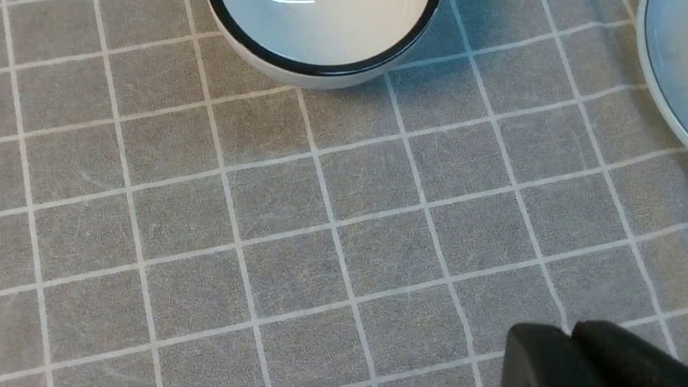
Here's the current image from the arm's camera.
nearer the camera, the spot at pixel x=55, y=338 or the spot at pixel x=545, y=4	the spot at pixel x=55, y=338
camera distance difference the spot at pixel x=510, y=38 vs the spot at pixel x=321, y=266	5.3 cm
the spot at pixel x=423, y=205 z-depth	36.8 cm
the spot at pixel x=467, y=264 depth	36.2 cm
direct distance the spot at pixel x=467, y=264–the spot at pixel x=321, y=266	7.3 cm
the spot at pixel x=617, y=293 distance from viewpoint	36.7 cm
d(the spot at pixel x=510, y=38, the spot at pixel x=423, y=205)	11.1 cm
